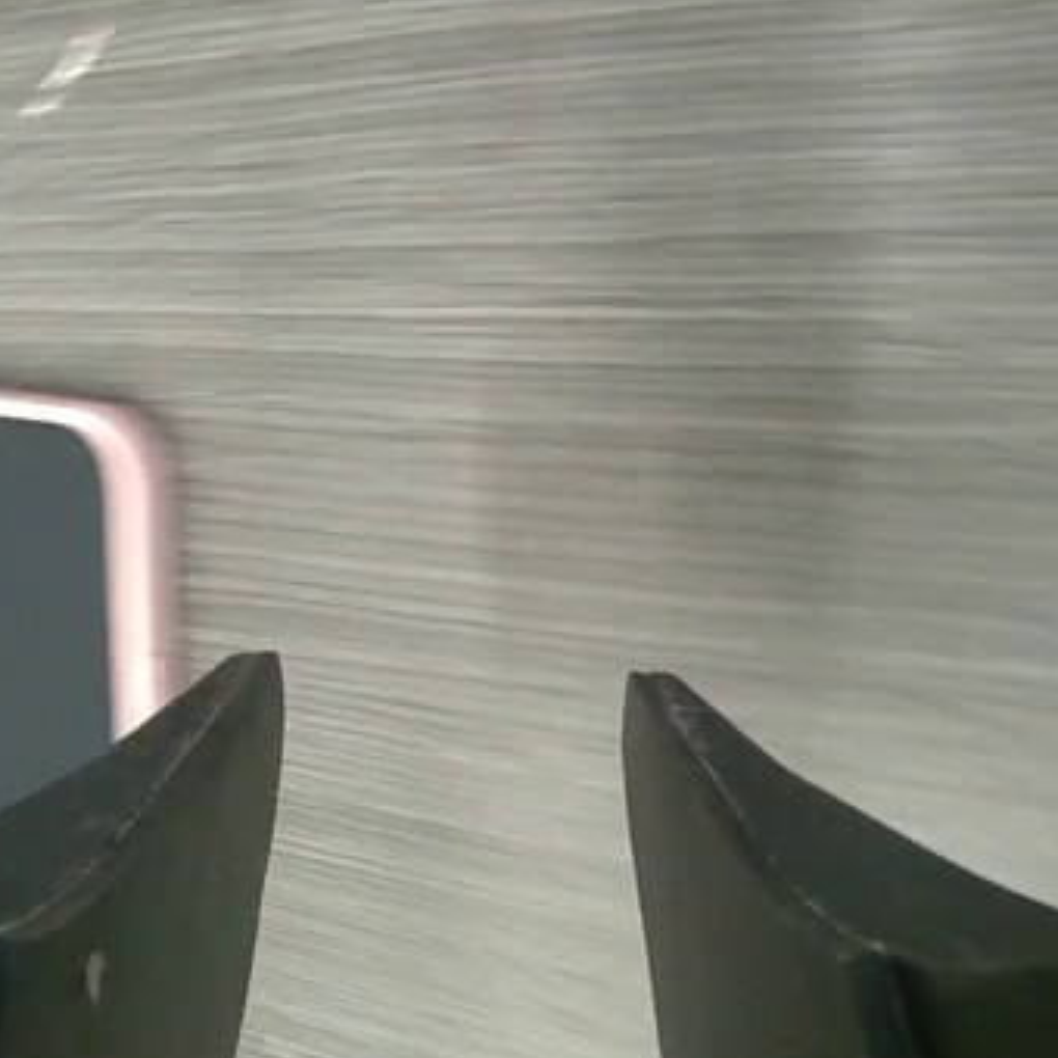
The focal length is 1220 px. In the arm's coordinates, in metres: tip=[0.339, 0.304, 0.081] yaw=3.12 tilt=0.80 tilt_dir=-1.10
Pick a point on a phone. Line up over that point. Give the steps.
Phone: at (10, 511)
Going straight down, the gripper lands at: (611, 602)
Offset right in the picture ≈ -0.121 m
Offset up in the picture ≈ 0.007 m
Picture right, in the arm's axes = (cos(yaw), sin(yaw)) = (cos(3.12), sin(3.12)) = (-1.000, 0.022)
Picture up, in the arm's axes = (-sin(yaw), cos(yaw)) = (-0.022, -1.000)
Move = offset right × picture right + offset up × picture up = -0.121 × (-1.000, 0.022) + 0.007 × (-0.022, -1.000) = (0.121, -0.010) m
Target = tip + move = (0.339, 0.304) + (0.121, -0.010) = (0.460, 0.294) m
Distance to move = √(0.121² + (-0.010)²) = 0.121 m
Lined up before the move (within 0.02 m)? 0.121 ≥ 0.02, so no
